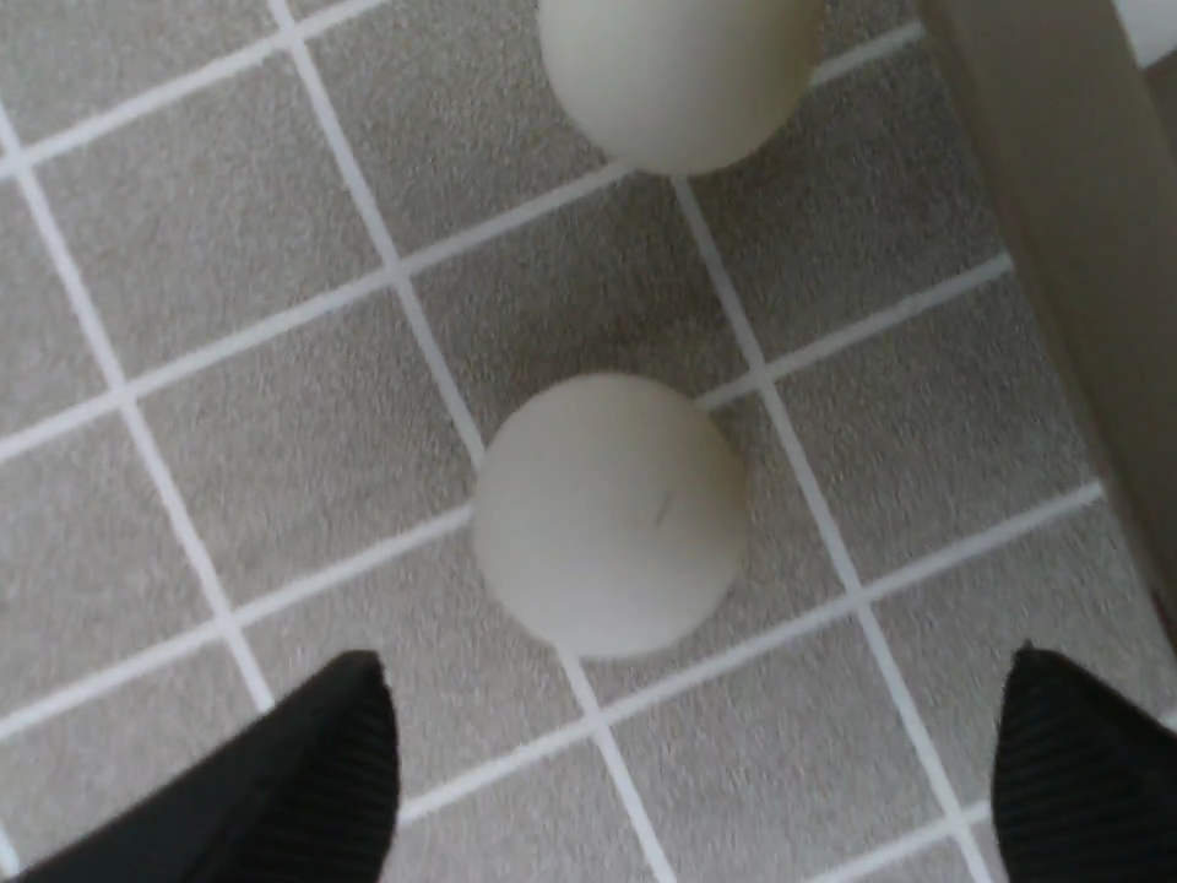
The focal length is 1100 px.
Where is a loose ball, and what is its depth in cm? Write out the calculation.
Pixel: (608, 515)
Opposite edges: (520, 408), (701, 625)
Size in the image = √((701 − 520)² + (625 − 408)²) = 283 px
True size ≈ 3.9 cm
Distance = focal length × true size / size in the image = 1100 × 3.9 / 283 = 15.2 cm
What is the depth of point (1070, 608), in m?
0.185
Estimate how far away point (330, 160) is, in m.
0.181
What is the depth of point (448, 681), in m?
0.183
